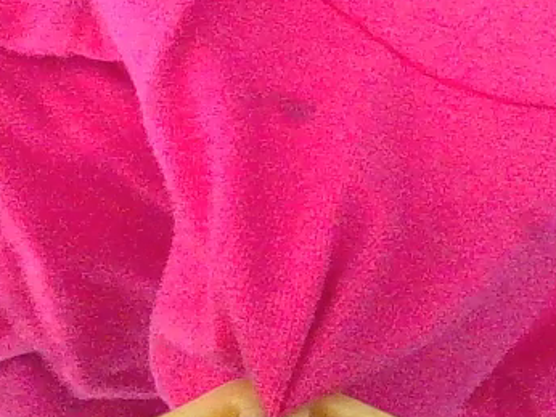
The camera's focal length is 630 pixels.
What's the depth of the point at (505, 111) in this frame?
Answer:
It's roughly 119 mm from the lens.
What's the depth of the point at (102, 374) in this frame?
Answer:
It's roughly 166 mm from the lens.
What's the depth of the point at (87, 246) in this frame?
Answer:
It's roughly 156 mm from the lens.
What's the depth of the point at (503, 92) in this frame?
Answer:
It's roughly 120 mm from the lens.
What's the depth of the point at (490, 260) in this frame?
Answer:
It's roughly 107 mm from the lens.
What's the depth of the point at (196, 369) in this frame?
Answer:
It's roughly 98 mm from the lens.
